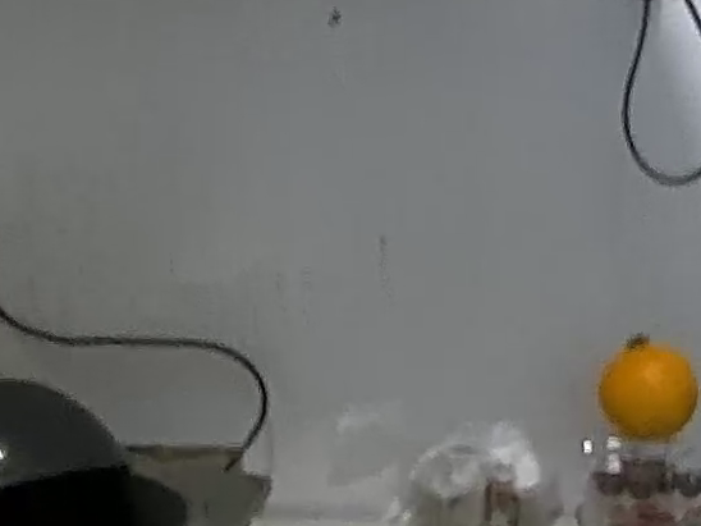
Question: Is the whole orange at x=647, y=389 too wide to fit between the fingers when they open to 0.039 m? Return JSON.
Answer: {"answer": true}

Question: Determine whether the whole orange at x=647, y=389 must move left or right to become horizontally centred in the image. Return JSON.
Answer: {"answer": "left"}

